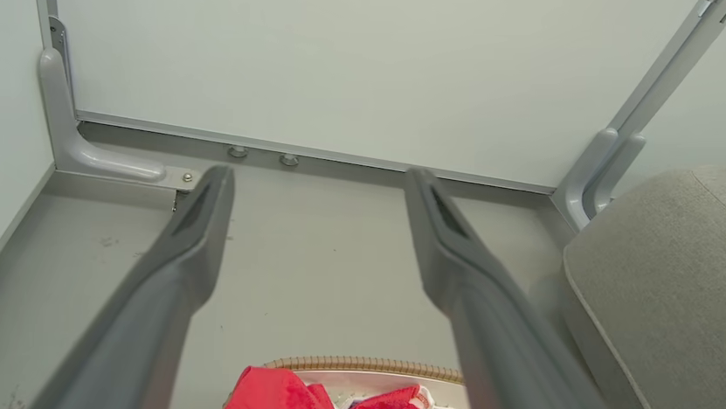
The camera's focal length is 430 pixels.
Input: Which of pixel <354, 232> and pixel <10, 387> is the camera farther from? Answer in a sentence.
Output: Pixel <354, 232> is further away.
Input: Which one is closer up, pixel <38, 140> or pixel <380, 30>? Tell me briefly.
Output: Should be pixel <38, 140>.
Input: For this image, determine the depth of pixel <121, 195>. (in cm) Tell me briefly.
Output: 64.7 cm from the camera.
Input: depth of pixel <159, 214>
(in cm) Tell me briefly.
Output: 64.9 cm.
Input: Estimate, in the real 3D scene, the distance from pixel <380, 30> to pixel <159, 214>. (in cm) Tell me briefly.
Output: approx 45.3 cm
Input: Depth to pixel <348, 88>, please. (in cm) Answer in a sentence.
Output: Its depth is about 69.2 cm.
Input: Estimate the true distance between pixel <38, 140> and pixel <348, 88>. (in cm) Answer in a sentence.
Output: It's about 45.7 cm.
